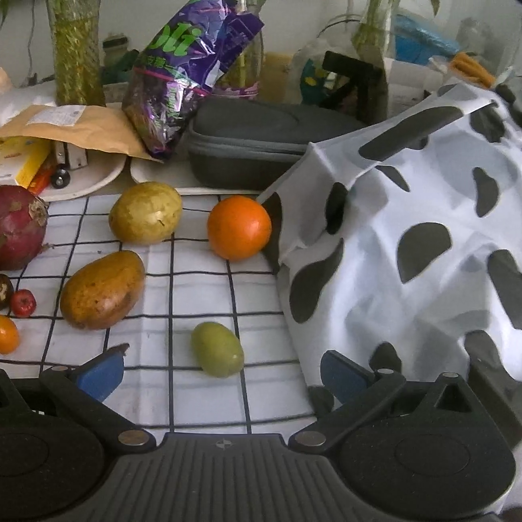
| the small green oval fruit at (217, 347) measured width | 2.8cm |
